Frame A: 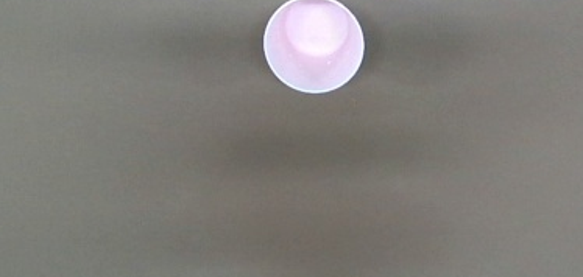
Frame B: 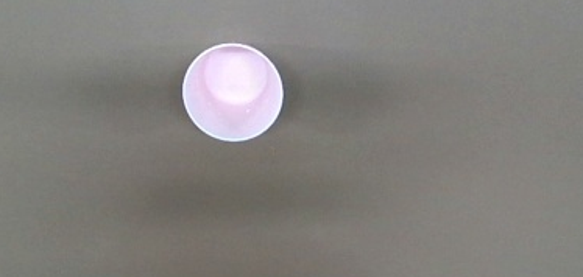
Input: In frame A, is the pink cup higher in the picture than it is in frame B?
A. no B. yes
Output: B.
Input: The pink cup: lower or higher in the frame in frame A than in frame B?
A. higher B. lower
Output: A.
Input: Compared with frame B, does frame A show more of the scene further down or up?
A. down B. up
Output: A.
